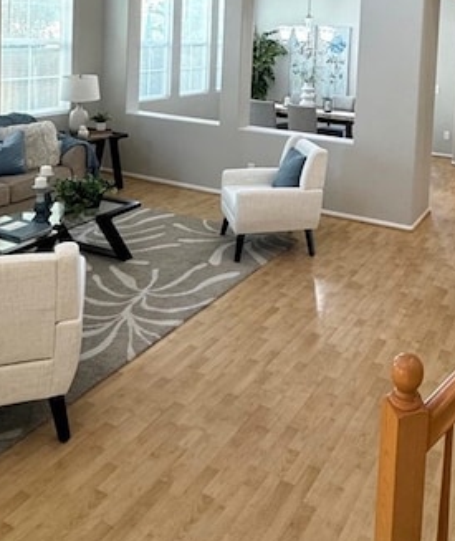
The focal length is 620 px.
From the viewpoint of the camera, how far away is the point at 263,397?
10.8ft

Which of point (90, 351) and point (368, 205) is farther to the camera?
point (368, 205)

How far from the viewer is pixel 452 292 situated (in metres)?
4.45

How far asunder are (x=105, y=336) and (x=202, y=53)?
5805mm

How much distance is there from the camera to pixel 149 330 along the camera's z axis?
3975mm

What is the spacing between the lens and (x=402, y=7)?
16.9ft

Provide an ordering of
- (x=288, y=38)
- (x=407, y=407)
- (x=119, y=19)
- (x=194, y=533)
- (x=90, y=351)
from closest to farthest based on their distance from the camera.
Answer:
(x=407, y=407), (x=194, y=533), (x=90, y=351), (x=119, y=19), (x=288, y=38)

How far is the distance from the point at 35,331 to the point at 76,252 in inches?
13.9

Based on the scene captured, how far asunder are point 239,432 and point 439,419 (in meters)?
1.79

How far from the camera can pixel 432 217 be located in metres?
6.22

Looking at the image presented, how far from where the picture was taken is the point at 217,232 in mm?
5616

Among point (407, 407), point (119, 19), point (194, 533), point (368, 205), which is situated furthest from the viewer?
point (119, 19)

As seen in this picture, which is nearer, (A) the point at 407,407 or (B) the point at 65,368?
(A) the point at 407,407

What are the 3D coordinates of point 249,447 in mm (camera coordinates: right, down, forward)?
(117, 733, 2941)

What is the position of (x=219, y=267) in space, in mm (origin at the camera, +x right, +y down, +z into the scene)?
(-42, -53, 4872)

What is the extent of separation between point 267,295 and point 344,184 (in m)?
2.07

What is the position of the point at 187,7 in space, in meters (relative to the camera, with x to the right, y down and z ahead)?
(-0.56, -3.52, 8.06)

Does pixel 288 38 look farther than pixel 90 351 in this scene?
Yes

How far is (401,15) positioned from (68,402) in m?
4.11

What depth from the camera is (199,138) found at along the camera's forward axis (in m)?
6.91

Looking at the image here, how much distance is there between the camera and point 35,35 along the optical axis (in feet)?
21.6

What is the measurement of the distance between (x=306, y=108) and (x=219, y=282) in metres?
3.08

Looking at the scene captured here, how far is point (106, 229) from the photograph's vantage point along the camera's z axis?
16.2 ft
